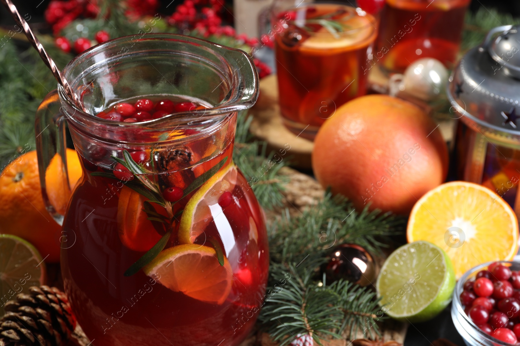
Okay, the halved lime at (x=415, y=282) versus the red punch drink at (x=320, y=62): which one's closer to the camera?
halved lime
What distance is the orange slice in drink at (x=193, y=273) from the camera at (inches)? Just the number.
16.1
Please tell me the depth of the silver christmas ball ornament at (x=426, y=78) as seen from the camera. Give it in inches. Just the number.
25.4
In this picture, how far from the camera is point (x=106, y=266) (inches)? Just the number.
16.2
